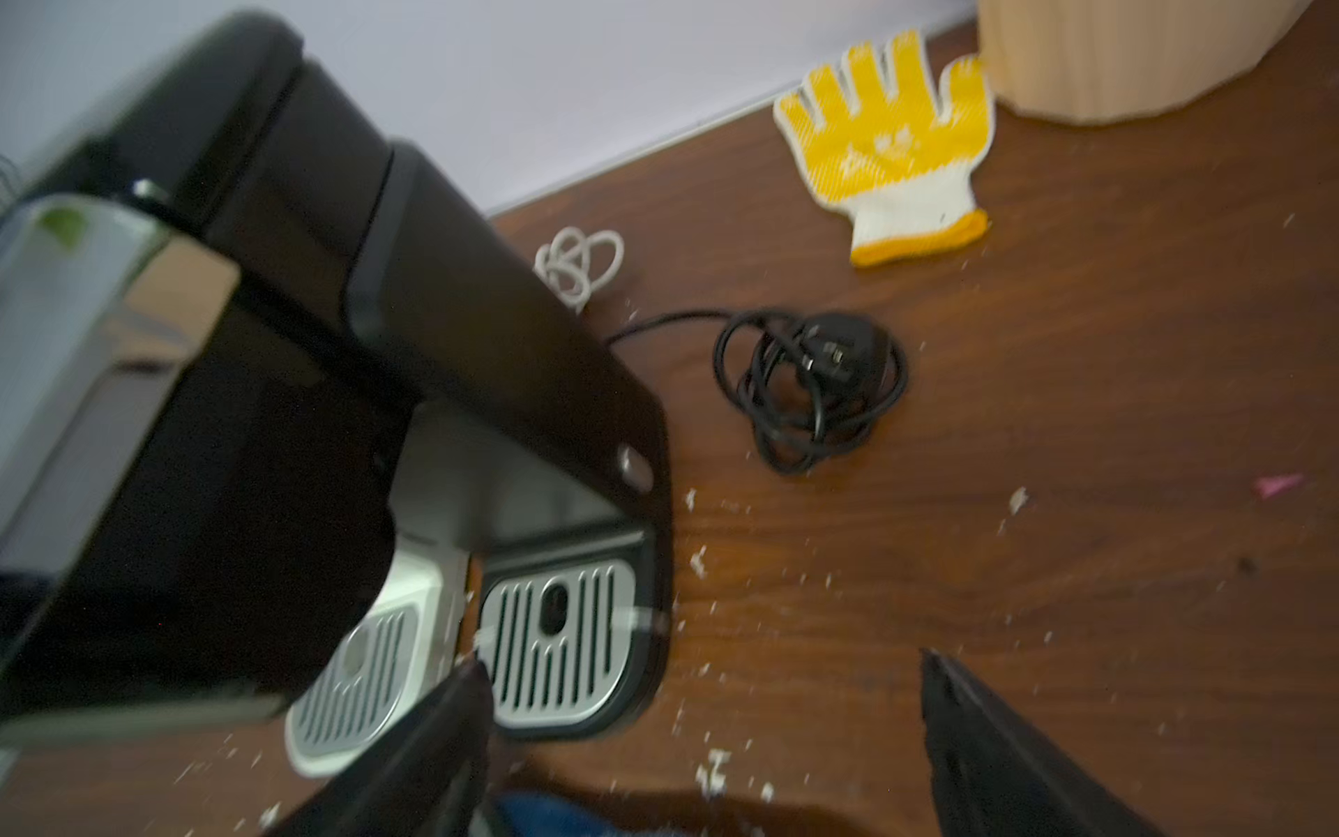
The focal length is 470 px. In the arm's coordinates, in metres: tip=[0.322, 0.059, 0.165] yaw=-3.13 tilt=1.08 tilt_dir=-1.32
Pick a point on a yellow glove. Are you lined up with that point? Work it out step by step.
Yellow glove: pixel (890, 149)
Going straight down, the gripper lands at: (825, 717)
Offset right in the picture ≈ 0.095 m
Offset up in the picture ≈ 0.323 m
Picture right, in the arm's axes = (cos(yaw), sin(yaw)) = (cos(-3.13), sin(-3.13)) = (-1.000, -0.012)
Picture up, in the arm's axes = (-sin(yaw), cos(yaw)) = (0.012, -1.000)
Move = offset right × picture right + offset up × picture up = 0.095 × (-1.000, -0.012) + 0.323 × (0.012, -1.000) = (-0.091, -0.324) m
New position = tip + move = (0.322, 0.059) + (-0.091, -0.324) = (0.231, -0.265) m
Length of the move = √((-0.091)² + (-0.324)²) = 0.337 m
Lined up (within 0.02 m)? 0.337 ≥ 0.02, so no
